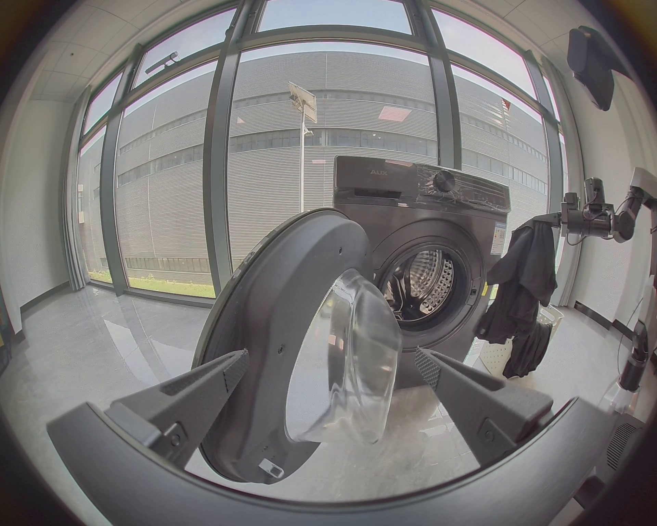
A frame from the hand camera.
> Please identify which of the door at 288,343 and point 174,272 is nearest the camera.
door at 288,343
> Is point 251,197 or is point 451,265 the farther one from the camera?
point 251,197
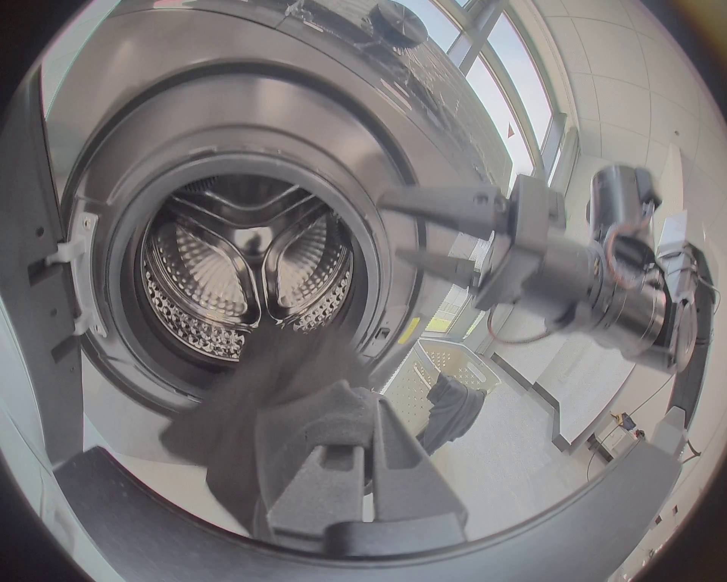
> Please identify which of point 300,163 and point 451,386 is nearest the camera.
point 300,163
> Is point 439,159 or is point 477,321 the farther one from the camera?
point 477,321
